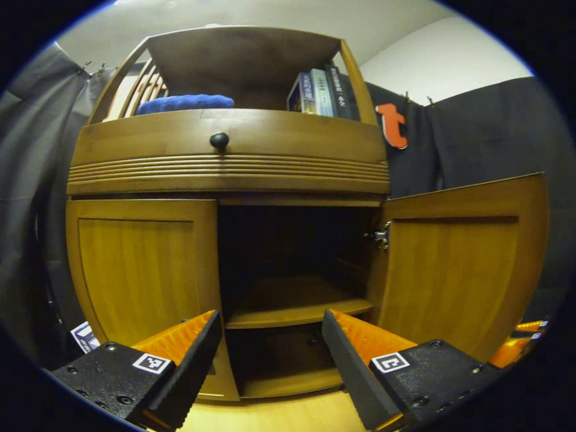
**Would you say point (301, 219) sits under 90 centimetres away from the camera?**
Yes.

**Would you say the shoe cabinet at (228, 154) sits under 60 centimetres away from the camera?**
Yes.

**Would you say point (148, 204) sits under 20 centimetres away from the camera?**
No.

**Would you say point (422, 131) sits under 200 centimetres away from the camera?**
Yes.

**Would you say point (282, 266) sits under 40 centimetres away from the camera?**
No.

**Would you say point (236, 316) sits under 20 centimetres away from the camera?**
No.

